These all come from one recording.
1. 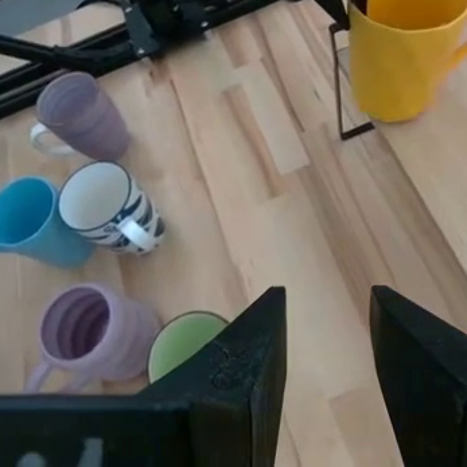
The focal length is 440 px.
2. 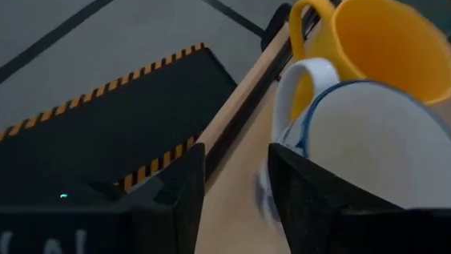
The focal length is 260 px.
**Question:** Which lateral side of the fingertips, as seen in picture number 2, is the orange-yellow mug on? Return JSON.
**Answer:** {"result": "right"}

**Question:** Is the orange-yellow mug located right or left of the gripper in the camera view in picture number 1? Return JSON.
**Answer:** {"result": "right"}

